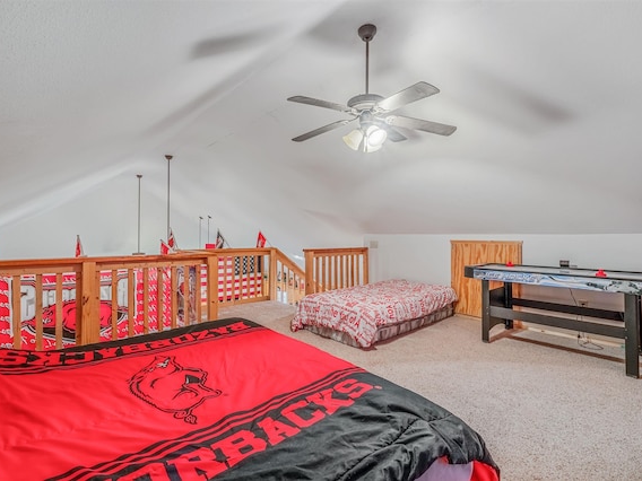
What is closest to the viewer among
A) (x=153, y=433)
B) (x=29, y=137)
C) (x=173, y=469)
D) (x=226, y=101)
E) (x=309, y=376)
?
(x=173, y=469)

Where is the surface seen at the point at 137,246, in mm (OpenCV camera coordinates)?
(-4754, 159, 8678)

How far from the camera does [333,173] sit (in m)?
4.43

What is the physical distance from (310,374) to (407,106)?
2415mm

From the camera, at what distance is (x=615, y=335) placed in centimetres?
281

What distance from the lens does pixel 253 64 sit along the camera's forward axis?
250 cm

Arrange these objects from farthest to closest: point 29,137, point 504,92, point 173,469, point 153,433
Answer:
point 504,92
point 29,137
point 153,433
point 173,469

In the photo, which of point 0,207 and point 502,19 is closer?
point 502,19

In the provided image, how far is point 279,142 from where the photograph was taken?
13.8ft

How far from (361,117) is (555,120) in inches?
61.2

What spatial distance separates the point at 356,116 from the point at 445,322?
10.6 ft

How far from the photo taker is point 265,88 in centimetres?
310

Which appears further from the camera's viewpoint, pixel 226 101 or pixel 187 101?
pixel 226 101

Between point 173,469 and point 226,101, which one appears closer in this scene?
point 173,469

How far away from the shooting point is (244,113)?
368 cm

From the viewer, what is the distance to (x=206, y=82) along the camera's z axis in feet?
8.00

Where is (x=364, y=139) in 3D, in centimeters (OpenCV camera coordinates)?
(30, -69, 232)

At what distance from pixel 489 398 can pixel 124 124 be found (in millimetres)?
3377

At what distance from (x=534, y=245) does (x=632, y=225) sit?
937 mm

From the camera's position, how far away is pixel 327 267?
536 cm

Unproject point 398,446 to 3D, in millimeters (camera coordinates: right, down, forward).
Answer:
(234, 623, 1028)

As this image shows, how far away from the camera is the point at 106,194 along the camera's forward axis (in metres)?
7.59

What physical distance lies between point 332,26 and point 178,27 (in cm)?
112
